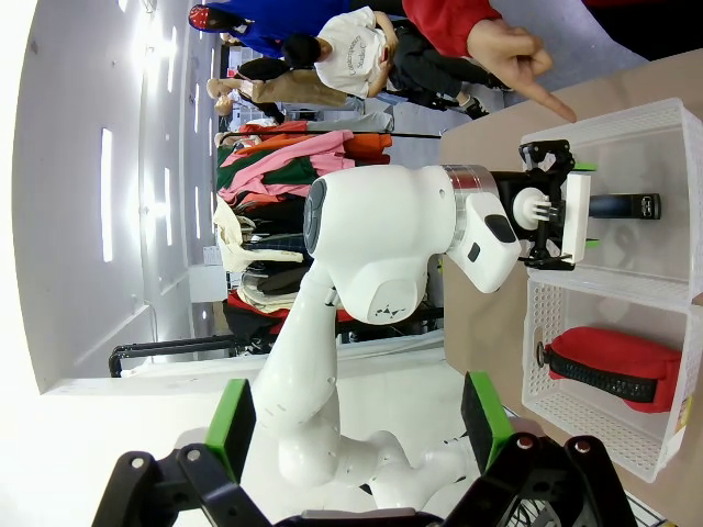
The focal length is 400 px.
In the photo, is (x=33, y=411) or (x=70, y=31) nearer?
(x=33, y=411)

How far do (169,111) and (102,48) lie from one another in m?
1.767

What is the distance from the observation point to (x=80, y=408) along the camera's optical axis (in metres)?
1.360

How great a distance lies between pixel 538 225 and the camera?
0.329 m

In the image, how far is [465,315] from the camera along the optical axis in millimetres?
908

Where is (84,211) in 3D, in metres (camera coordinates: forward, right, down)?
(2.617, -2.111, -0.460)

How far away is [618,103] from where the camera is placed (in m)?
0.420

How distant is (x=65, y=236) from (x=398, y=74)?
8.159ft

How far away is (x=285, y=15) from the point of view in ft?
6.716

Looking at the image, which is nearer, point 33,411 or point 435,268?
point 33,411

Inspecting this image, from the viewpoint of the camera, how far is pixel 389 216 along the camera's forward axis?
338 millimetres

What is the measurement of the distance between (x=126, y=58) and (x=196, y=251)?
9.242 feet

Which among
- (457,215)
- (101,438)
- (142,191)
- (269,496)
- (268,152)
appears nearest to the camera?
(457,215)

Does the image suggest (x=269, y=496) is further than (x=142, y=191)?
No

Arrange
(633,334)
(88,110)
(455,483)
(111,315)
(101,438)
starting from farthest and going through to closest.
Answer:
(111,315) → (88,110) → (101,438) → (455,483) → (633,334)

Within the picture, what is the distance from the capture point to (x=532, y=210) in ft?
1.076

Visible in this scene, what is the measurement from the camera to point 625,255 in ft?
1.477

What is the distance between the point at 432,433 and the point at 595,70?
1.936 meters

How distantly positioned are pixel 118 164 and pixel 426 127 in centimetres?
279.4

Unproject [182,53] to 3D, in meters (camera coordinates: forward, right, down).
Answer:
(4.507, -2.300, -2.934)

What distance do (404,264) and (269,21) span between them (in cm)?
235.1

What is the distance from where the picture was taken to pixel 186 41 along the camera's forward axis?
4524 millimetres

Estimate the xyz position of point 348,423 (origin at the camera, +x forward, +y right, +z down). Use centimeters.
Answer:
(179.9, -1.9, 72.8)
